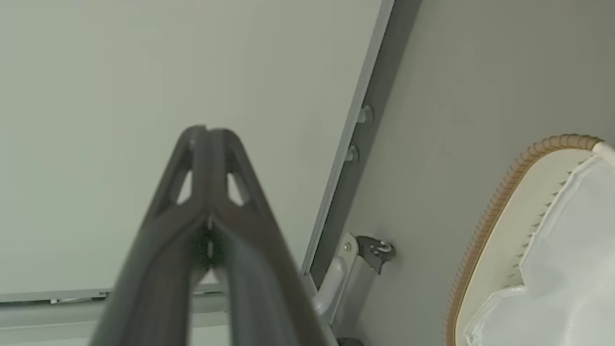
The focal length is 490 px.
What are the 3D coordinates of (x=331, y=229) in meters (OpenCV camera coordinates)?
(0.044, 0.117, 1.106)

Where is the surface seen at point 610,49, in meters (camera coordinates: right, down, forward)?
(0.293, -0.124, 0.540)

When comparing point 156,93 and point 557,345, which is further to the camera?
point 156,93

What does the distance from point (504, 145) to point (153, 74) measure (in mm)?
479

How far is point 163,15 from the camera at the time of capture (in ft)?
2.133

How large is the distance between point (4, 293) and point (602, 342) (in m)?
0.908

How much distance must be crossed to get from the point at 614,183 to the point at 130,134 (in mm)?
606

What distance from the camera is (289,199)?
0.950m

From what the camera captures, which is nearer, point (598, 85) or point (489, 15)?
point (598, 85)

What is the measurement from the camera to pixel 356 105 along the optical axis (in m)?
0.854

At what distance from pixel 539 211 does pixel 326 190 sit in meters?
0.503

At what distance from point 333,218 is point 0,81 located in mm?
718

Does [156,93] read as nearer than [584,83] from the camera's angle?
No

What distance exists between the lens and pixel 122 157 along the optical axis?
77.4 cm

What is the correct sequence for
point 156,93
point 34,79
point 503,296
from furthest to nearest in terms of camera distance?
point 156,93, point 34,79, point 503,296

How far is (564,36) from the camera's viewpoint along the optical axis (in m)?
0.583

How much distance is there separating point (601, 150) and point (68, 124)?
2.135 ft

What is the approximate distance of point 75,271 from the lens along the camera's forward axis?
894 millimetres

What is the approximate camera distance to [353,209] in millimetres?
1040

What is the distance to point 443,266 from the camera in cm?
79.8

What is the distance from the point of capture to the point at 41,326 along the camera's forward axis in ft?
2.679

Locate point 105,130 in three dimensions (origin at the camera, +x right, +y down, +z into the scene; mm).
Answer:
(-317, -62, 732)

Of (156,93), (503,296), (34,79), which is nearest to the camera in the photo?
(503,296)
